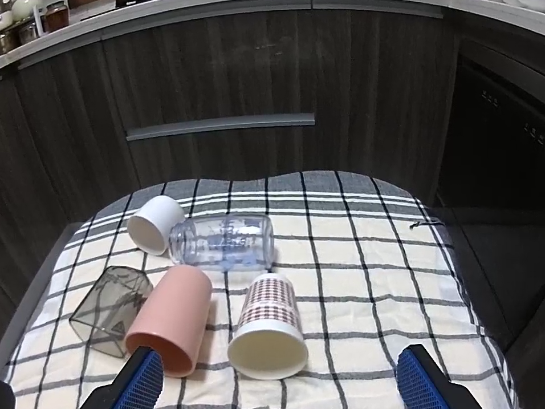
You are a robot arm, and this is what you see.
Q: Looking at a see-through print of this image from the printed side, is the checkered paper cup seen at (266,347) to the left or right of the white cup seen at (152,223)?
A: right
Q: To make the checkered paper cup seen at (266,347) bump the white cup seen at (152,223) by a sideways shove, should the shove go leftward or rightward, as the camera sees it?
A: leftward
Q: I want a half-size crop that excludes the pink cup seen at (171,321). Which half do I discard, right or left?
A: left
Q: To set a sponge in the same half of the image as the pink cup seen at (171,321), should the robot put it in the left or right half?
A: left
